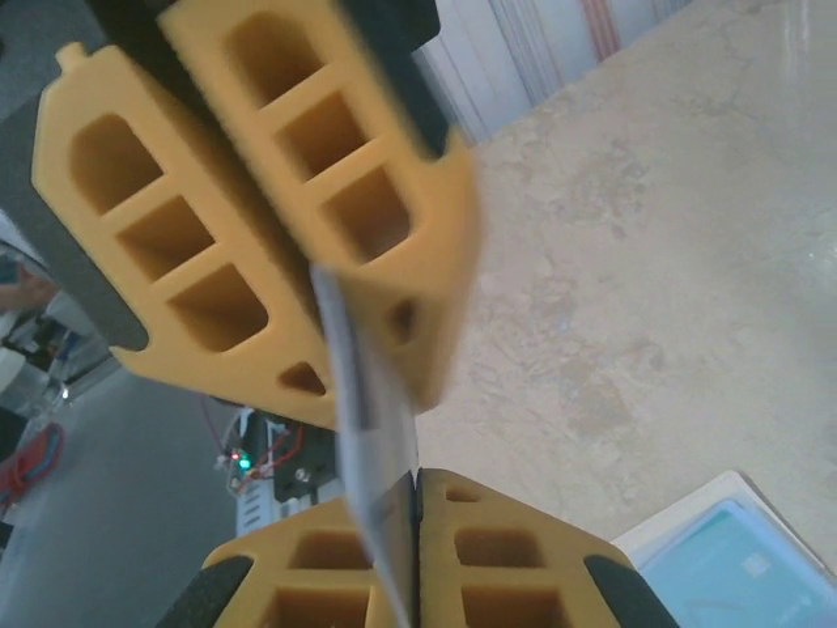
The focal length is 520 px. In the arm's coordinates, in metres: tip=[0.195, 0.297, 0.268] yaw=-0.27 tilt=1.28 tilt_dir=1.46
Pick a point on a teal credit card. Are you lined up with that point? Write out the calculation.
Teal credit card: pixel (730, 572)
Going straight down, the gripper lands at: (419, 496)
Gap right in the image: about 0.053 m
Gap up in the image: about 0.048 m, after correcting for the viewing angle (in raw pixels, the point is below the landing spot)
Image right, in the arm's axes = (cos(yaw), sin(yaw)) = (cos(-0.27), sin(-0.27)) = (0.964, -0.267)
Image up, in the arm's axes = (-sin(yaw), cos(yaw)) = (0.267, 0.964)
Move = gap right * image right + gap up * image up = 0.053 * (0.964, -0.267) + 0.048 * (0.267, 0.964) = (0.064, 0.032) m
Goal = tip + move = (0.195, 0.297) + (0.064, 0.032) = (0.259, 0.329) m
Length of the move = sqrt(0.064^2 + 0.032^2) = 0.072 m
Lined up (within 0.02 m)? 0.072 >= 0.02, so no
